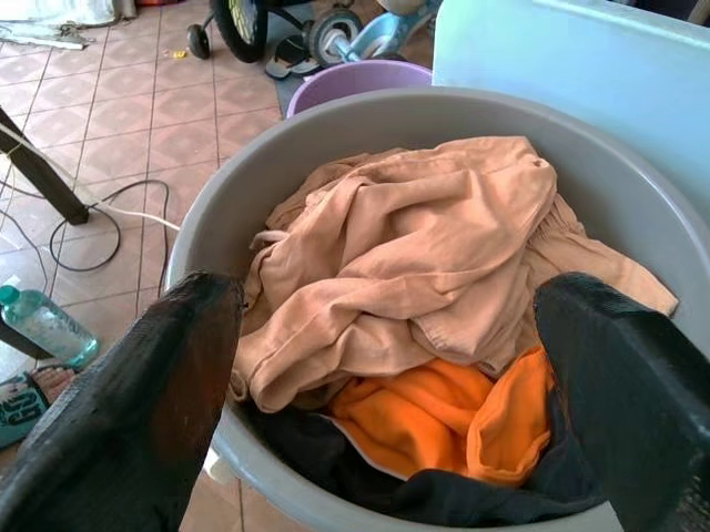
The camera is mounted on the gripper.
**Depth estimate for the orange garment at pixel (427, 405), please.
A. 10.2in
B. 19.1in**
A

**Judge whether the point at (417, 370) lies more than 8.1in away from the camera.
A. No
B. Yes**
B

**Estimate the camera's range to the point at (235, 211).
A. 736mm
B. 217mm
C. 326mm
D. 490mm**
C

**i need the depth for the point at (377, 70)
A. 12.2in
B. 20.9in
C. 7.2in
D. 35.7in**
D

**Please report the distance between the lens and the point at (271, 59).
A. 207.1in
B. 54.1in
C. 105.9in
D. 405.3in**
B

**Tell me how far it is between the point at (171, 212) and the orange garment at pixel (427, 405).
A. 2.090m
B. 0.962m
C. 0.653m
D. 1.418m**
B

